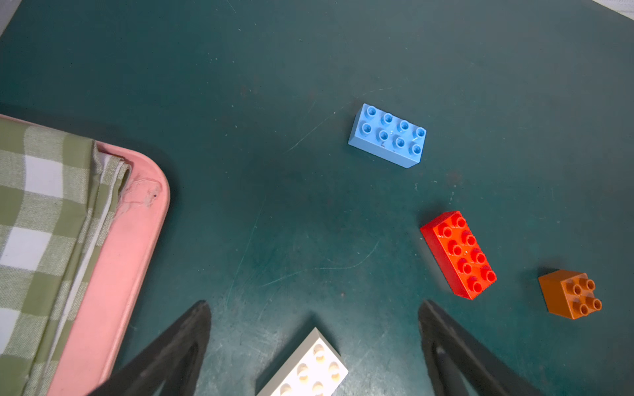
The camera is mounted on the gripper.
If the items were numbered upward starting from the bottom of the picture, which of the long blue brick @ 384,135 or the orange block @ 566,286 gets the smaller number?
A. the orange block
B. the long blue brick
A
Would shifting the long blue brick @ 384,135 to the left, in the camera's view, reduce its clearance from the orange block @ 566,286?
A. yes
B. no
B
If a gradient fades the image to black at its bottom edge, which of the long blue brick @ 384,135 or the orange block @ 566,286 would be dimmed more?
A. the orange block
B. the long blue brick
A
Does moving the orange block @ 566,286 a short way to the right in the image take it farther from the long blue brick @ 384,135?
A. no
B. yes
B
